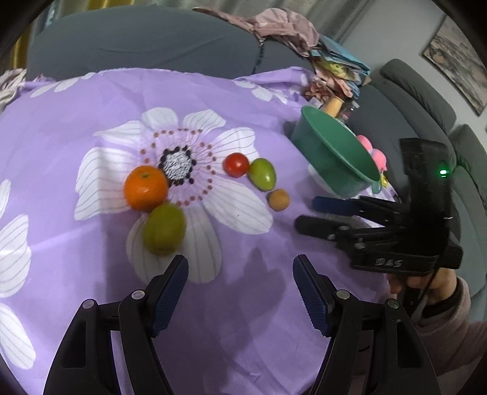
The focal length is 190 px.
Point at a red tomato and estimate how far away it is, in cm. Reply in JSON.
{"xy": [236, 163], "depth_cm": 21.9}
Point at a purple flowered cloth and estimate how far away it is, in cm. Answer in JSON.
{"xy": [240, 334], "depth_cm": 12.1}
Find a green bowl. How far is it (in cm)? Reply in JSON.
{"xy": [328, 145], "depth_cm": 23.7}
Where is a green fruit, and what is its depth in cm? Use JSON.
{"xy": [164, 228], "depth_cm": 13.1}
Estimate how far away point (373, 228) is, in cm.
12.5
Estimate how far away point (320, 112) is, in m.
0.347
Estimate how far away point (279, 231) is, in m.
0.210
